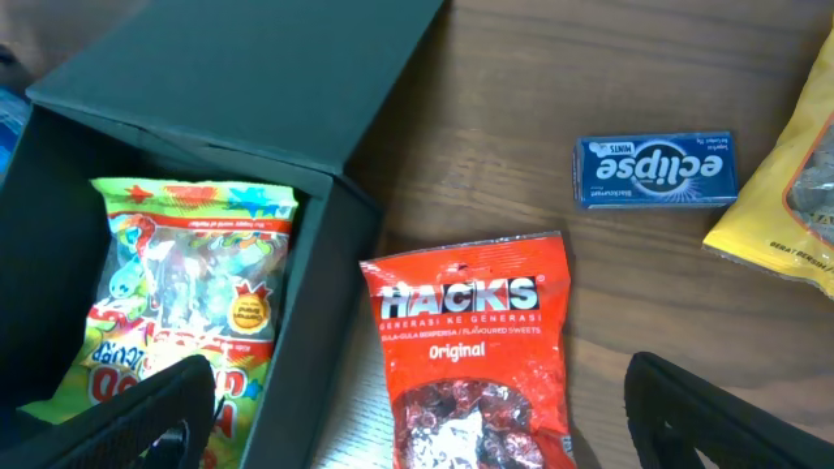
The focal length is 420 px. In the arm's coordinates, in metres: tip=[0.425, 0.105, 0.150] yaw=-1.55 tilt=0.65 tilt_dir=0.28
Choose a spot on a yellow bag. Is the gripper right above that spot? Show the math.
Yellow bag: pixel (774, 229)
Where the gripper would land: (462, 348)
Error right in the picture ≈ 0.154 m
Error up in the picture ≈ 0.059 m
Picture right, in the arm's axes = (cos(yaw), sin(yaw)) = (cos(-1.55), sin(-1.55)) = (0.021, -1.000)
Picture up, in the arm's axes = (-sin(yaw), cos(yaw)) = (1.000, 0.021)
Move = error right * picture right + error up * picture up = 0.154 * (0.021, -1.000) + 0.059 * (1.000, 0.021) = (0.062, -0.153) m
Goal = tip + move = (0.425, 0.105) + (0.062, -0.153) = (0.487, -0.048) m
Distance to move = sqrt(0.062^2 + (-0.153)^2) = 0.165 m
Lined up (within 0.02 m)? 0.165 >= 0.02, so no
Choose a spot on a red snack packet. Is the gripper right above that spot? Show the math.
Red snack packet: pixel (467, 298)
Where the gripper would land: (462, 348)
Error right in the picture ≈ 0.003 m
Error up in the picture ≈ 0.026 m
Picture right, in the arm's axes = (cos(yaw), sin(yaw)) = (cos(-1.55), sin(-1.55)) = (0.021, -1.000)
Picture up, in the arm's axes = (-sin(yaw), cos(yaw)) = (1.000, 0.021)
Move = error right * picture right + error up * picture up = 0.003 * (0.021, -1.000) + 0.026 * (1.000, 0.021) = (0.026, -0.002) m
Goal = tip + move = (0.425, 0.105) + (0.026, -0.002) = (0.451, 0.103) m
Distance to move = sqrt(0.026^2 + (-0.002)^2) = 0.026 m
Lined up (within 0.02 m)? 0.026 >= 0.02, so no
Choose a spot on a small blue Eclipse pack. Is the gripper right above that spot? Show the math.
Small blue Eclipse pack: pixel (670, 170)
Where the gripper would land: (462, 348)
Error right in the picture ≈ 0.110 m
Error up in the picture ≈ 0.092 m
Picture right, in the arm's axes = (cos(yaw), sin(yaw)) = (cos(-1.55), sin(-1.55)) = (0.021, -1.000)
Picture up, in the arm's axes = (-sin(yaw), cos(yaw)) = (1.000, 0.021)
Move = error right * picture right + error up * picture up = 0.110 * (0.021, -1.000) + 0.092 * (1.000, 0.021) = (0.094, -0.108) m
Goal = tip + move = (0.425, 0.105) + (0.094, -0.108) = (0.519, -0.003) m
Distance to move = sqrt(0.094^2 + (-0.108)^2) = 0.143 m
Lined up (within 0.02 m)? 0.143 >= 0.02, so no
